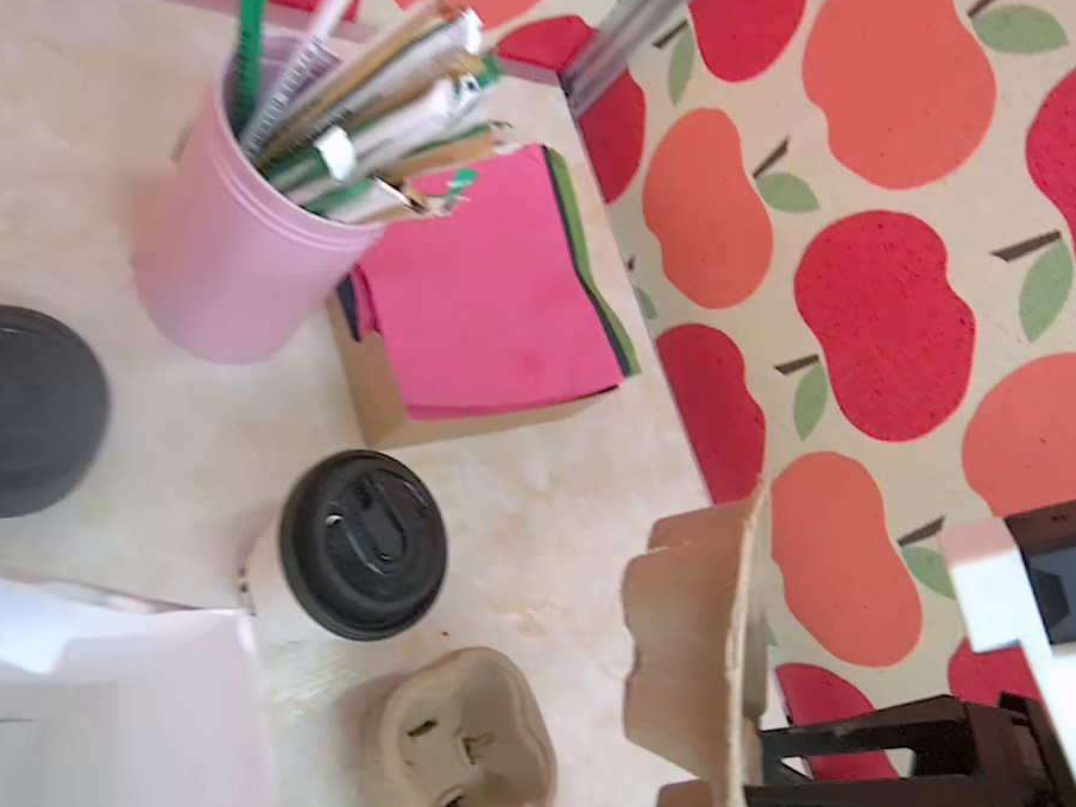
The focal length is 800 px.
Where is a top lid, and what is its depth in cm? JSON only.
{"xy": [365, 548], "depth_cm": 37.7}
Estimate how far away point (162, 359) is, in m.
0.47
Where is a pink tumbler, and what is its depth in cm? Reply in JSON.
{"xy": [239, 260], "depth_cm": 41.0}
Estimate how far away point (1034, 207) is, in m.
0.59
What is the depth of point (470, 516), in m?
0.57
